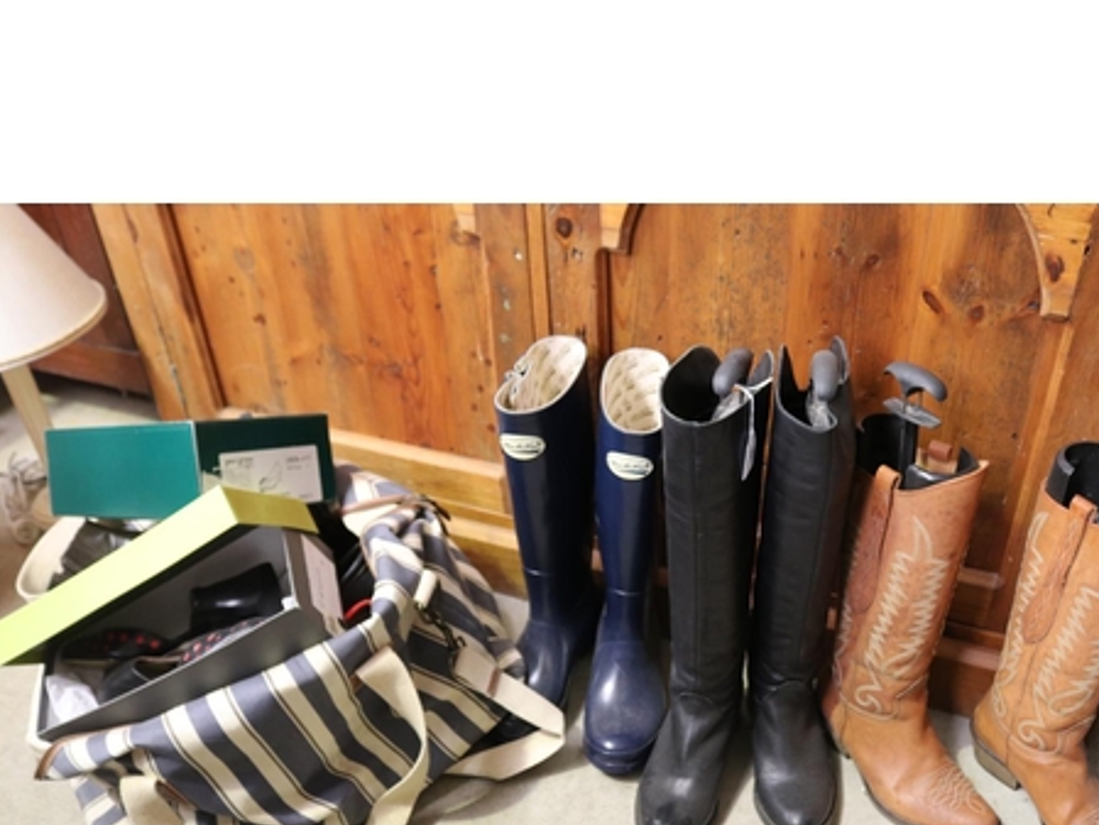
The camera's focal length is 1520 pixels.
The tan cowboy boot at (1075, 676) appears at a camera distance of 1.4 metres.
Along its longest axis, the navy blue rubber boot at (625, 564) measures 0.4 metres.
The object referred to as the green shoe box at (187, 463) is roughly 0.3 metres long.
